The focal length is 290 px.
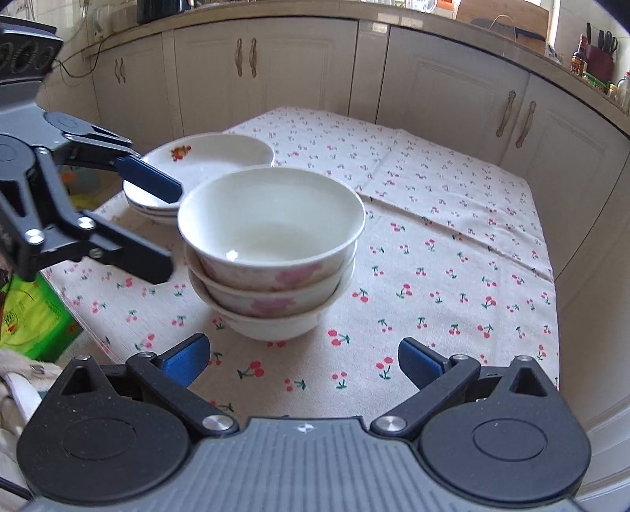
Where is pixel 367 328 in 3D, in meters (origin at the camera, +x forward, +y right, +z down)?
(0.217, 0.047, 0.044)

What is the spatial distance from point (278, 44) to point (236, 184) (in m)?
0.796

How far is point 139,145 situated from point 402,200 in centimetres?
154.6

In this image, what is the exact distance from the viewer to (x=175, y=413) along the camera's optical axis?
6.2cm

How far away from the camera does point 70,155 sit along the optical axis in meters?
0.130

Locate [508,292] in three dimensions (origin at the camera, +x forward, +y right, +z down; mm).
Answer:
(243, 204, 22)

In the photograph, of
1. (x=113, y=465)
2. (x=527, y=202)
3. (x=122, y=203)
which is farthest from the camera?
(x=527, y=202)

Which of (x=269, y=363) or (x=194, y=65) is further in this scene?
(x=194, y=65)

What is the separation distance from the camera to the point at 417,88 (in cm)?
62.5

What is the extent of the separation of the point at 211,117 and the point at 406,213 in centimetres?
99.4

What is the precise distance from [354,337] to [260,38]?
0.930 meters

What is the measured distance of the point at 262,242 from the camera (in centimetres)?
21.4

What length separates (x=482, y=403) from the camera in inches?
2.10

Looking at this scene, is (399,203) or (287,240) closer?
(287,240)

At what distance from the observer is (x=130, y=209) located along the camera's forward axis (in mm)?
315

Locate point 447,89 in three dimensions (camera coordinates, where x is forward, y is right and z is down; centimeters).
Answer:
(58.5, 36.4, -46.4)

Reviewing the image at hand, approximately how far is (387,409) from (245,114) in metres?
1.028

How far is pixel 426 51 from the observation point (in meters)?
0.538

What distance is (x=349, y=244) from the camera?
0.472ft

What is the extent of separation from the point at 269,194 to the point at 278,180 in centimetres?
1.2

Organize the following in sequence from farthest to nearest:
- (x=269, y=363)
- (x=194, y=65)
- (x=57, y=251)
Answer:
(x=194, y=65) → (x=269, y=363) → (x=57, y=251)

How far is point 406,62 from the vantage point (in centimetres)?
58.7

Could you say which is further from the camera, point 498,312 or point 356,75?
point 356,75
